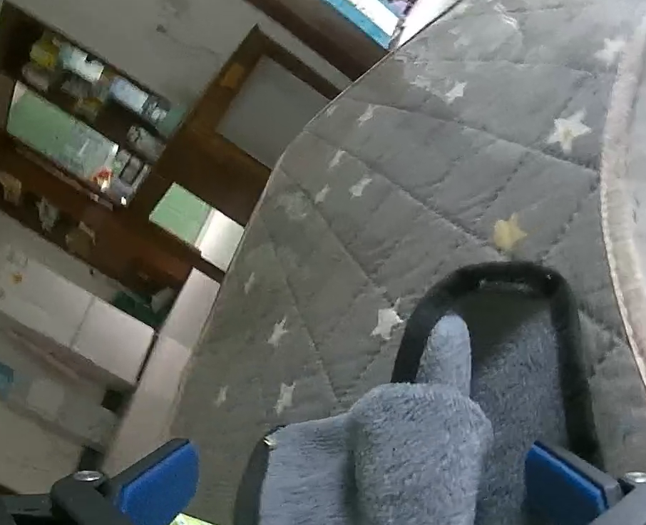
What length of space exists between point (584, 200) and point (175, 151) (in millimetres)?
2297

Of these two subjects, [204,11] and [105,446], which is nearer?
[204,11]

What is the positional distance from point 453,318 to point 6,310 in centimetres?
407.6

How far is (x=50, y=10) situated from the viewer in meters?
2.39

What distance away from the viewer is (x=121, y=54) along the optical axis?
2.56 m

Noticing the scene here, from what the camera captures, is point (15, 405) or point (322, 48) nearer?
point (322, 48)

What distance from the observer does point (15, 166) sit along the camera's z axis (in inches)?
140.63

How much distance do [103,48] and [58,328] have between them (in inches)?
82.36

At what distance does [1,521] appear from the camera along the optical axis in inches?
2.57

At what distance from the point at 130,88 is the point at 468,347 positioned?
3.12 m

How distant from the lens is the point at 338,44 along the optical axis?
229.1cm

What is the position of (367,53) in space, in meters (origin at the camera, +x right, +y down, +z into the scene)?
(0.196, -0.989, 2.386)

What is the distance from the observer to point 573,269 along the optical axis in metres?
0.19

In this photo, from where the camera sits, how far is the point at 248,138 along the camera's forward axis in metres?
2.40

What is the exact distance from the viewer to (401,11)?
3390mm

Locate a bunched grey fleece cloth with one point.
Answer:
(418, 478)

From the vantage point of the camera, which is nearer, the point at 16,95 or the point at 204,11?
the point at 204,11

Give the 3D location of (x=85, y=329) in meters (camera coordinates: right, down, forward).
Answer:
(-1.798, 0.469, 3.725)
